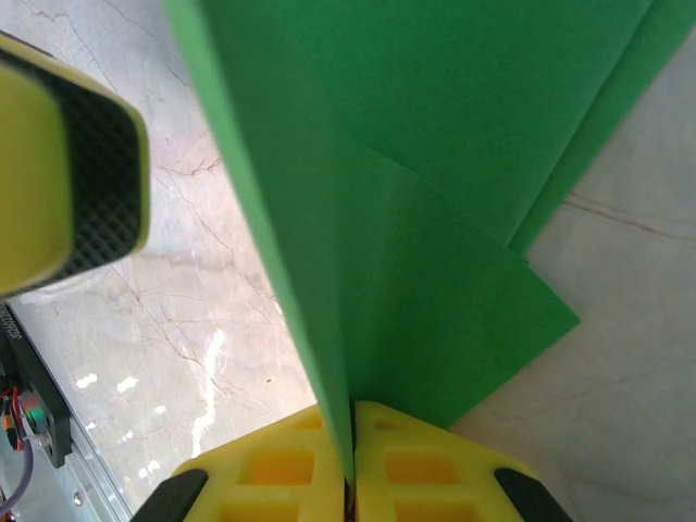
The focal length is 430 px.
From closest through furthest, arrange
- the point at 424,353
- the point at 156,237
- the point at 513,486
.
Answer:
the point at 513,486
the point at 424,353
the point at 156,237

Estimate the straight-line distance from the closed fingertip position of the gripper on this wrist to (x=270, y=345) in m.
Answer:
0.033

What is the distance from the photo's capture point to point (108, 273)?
0.179 m

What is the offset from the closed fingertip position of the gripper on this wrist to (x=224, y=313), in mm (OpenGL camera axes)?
(-37, 20, -34)

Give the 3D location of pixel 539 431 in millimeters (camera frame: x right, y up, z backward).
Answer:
(33, -28, -70)

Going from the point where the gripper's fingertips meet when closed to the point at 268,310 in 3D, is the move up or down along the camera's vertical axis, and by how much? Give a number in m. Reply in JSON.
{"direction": "up", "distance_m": 0.023}

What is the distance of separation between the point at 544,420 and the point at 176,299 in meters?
0.117

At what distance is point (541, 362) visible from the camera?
68 millimetres

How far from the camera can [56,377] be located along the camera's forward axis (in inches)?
11.35

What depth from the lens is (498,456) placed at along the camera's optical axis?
66mm

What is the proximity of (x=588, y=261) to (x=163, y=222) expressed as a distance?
0.121 meters

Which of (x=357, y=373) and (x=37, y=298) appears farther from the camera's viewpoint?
(x=37, y=298)

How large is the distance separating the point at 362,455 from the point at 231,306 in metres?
0.068

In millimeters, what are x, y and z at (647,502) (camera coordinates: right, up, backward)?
(45, -35, -62)

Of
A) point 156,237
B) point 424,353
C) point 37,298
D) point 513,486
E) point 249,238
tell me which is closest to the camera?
point 513,486

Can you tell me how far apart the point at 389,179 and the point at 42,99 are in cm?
5.2

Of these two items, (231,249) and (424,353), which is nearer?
(424,353)

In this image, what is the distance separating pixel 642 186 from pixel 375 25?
0.147 feet

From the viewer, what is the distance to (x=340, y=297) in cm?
7.8

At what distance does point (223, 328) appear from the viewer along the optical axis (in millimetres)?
129

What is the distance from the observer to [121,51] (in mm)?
129

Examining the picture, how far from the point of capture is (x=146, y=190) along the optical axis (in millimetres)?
43

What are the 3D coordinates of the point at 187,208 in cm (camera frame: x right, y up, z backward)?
(-4.6, 1.6, -12.6)

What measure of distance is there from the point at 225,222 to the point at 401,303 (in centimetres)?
5.9

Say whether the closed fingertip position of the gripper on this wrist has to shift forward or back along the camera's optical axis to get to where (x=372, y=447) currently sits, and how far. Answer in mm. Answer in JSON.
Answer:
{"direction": "back", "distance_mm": 23}

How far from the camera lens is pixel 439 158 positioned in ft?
0.223

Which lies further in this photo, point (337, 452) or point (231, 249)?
point (231, 249)
